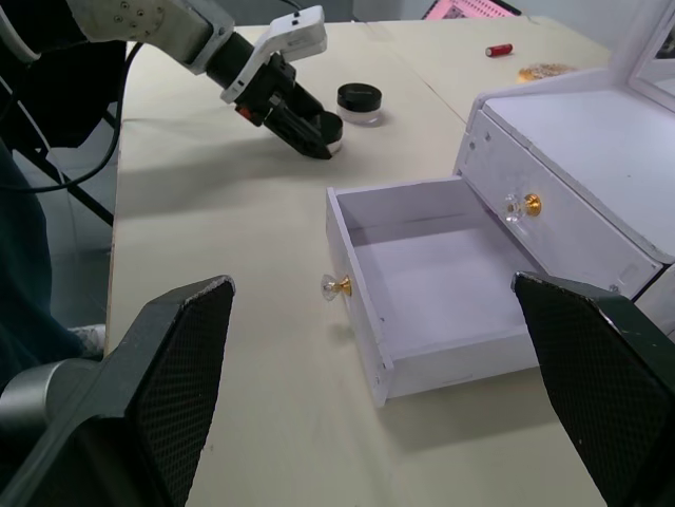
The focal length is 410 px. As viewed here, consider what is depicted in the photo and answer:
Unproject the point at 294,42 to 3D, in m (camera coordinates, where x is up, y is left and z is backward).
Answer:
(0.180, 0.040, -0.352)

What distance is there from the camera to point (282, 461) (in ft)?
0.745

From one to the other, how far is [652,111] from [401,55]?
42.5 cm

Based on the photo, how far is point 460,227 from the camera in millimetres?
340

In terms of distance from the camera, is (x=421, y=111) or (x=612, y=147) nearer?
(x=612, y=147)

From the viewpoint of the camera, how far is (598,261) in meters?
0.211

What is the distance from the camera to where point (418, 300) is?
11.77 inches

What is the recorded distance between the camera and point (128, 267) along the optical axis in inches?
12.50

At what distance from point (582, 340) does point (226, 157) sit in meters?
0.397

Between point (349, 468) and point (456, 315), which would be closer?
point (349, 468)

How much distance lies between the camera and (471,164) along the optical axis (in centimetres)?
29.6

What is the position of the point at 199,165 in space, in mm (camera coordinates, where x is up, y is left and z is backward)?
(86, 140, -410)

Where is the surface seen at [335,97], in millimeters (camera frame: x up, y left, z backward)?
(197, 6, -526)

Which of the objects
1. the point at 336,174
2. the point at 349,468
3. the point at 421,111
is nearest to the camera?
the point at 349,468

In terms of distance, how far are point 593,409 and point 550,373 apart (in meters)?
0.015

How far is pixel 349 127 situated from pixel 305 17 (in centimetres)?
14.3

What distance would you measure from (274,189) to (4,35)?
0.762 feet

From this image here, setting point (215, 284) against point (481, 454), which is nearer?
point (215, 284)

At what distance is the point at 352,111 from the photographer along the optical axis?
47.9 cm

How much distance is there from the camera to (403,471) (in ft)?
0.745

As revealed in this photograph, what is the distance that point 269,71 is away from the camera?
0.369m

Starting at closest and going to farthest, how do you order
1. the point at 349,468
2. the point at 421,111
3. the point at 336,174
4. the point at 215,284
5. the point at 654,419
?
the point at 654,419
the point at 215,284
the point at 349,468
the point at 336,174
the point at 421,111
